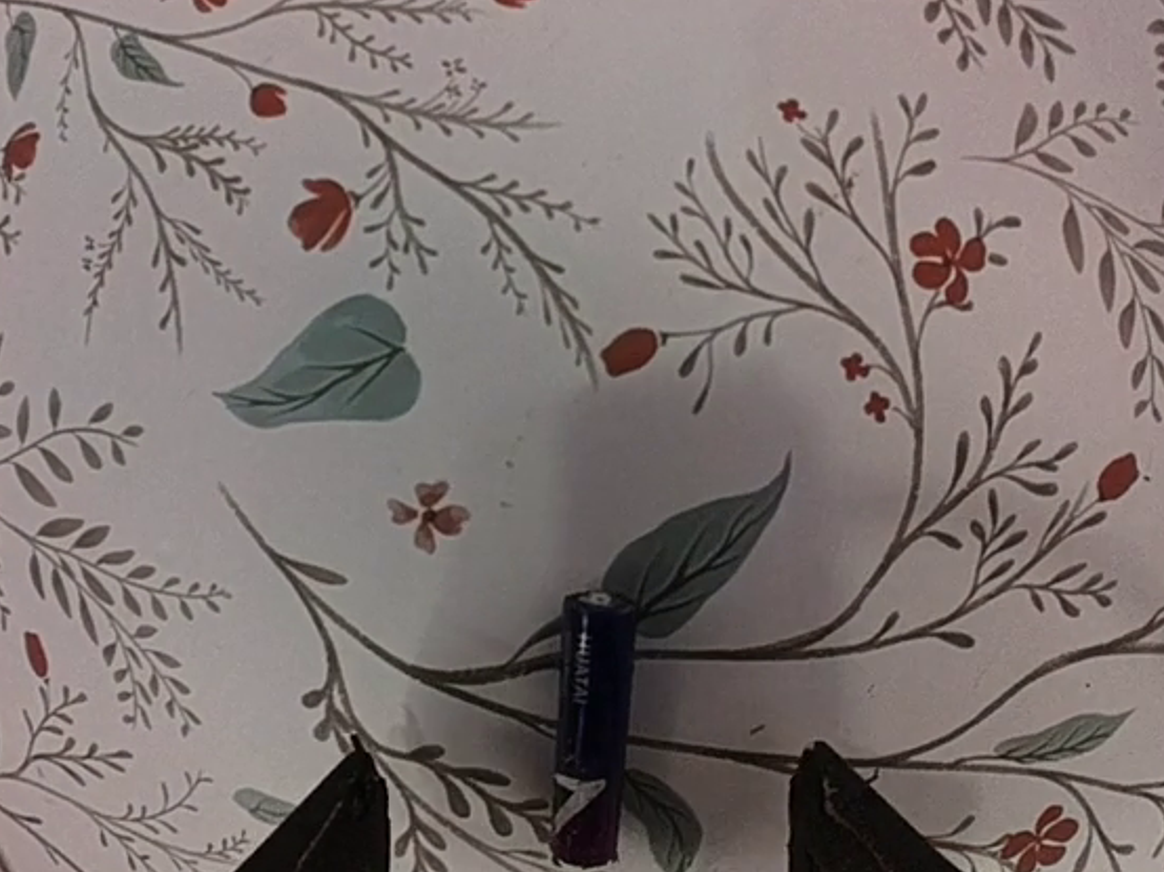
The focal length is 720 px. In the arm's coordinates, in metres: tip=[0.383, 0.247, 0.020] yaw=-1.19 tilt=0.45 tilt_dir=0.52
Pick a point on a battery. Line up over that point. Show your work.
Battery: at (599, 620)
Going straight down, the gripper lands at: (586, 784)
Gap right in the image ≈ 0.003 m
Gap up in the image ≈ 0.026 m
Image right, in the arm's axes = (cos(yaw), sin(yaw)) = (cos(-1.19), sin(-1.19)) = (0.372, -0.928)
Image up, in the arm's axes = (-sin(yaw), cos(yaw)) = (0.928, 0.372)
Move = gap right * image right + gap up * image up = 0.003 * (0.372, -0.928) + 0.026 * (0.928, 0.372) = (0.025, 0.007) m
New position = tip + move = (0.383, 0.247) + (0.025, 0.007) = (0.408, 0.254) m
Distance to move = sqrt(0.025^2 + 0.007^2) = 0.026 m
Lined up before moving (within 0.02 m)? 0.026 >= 0.02, so no
